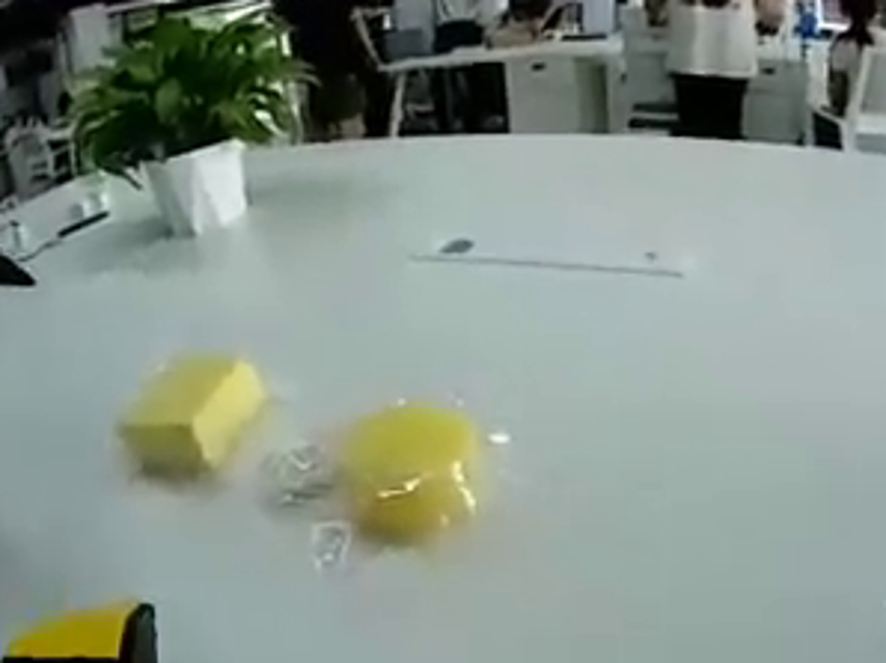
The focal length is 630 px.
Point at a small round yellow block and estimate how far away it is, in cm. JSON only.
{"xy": [411, 459], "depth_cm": 32.3}
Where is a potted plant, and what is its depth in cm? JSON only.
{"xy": [194, 93], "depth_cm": 72.7}
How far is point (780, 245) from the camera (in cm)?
62.4
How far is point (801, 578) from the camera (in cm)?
27.1
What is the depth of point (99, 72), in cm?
68.4
